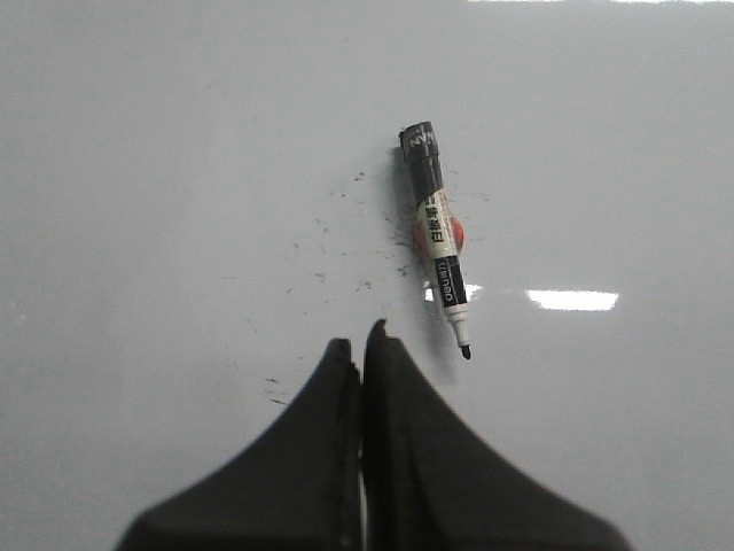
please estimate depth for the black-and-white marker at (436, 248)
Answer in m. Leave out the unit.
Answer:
0.325
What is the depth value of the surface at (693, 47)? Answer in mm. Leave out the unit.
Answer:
356
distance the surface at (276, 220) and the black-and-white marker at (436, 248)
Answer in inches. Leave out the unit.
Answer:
4.1
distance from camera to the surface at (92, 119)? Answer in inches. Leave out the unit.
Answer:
14.6
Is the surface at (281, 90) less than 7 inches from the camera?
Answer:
No
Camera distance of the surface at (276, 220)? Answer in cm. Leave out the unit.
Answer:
35.6
